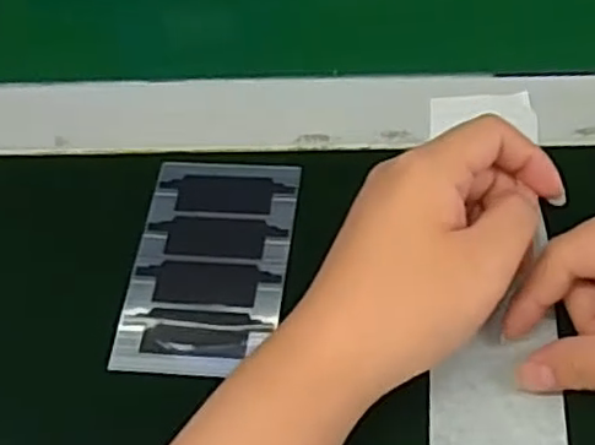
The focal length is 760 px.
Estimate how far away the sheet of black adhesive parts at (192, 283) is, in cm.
33.0
